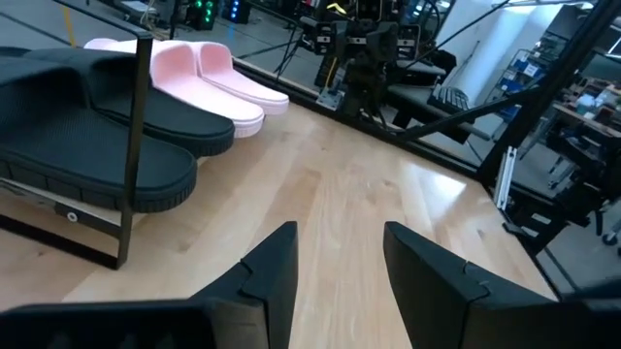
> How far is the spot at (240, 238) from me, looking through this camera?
0.305 m.
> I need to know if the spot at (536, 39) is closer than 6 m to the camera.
Yes.
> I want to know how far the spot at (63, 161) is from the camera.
0.222 m.
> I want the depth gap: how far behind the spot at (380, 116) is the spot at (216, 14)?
2.777 m.
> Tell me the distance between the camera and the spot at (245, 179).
0.388 m.
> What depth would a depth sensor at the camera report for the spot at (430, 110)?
0.897 m.
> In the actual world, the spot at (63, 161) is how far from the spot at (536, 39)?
4.318 m.
